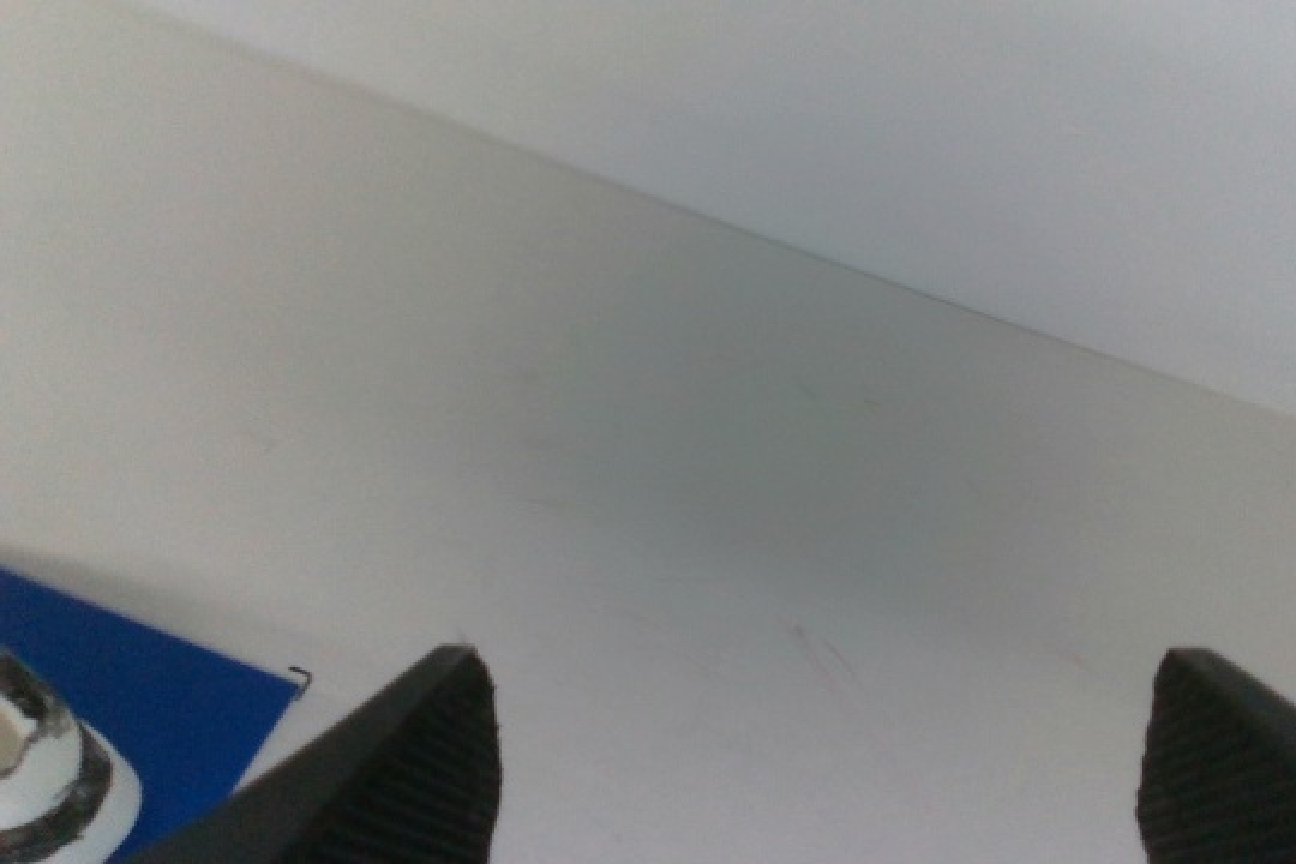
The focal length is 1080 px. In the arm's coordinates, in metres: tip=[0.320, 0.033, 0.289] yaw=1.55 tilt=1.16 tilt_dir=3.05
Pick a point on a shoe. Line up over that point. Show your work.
Shoe: pixel (73, 800)
Spot straight below the gripper: below the image
Gap right in the image ≈ -0.177 m
Gap up in the image ≈ 0.088 m
Image right, in the arm's axes = (cos(yaw), sin(yaw)) = (cos(1.55), sin(1.55)) = (0.021, 1.000)
Image up, in the arm's axes = (-sin(yaw), cos(yaw)) = (-1.000, 0.021)
Move = gap right · image right + gap up · image up = -0.177 · (0.021, 1.000) + 0.088 · (-1.000, 0.021) = (-0.092, -0.175) m
Target = tip + move = (0.320, 0.033) + (-0.092, -0.175) = (0.228, -0.142) m
Distance to move = √((-0.092)² + (-0.175)²) = 0.198 m
Already lined up (within 0.02 m)? 0.198 ≥ 0.02, so no
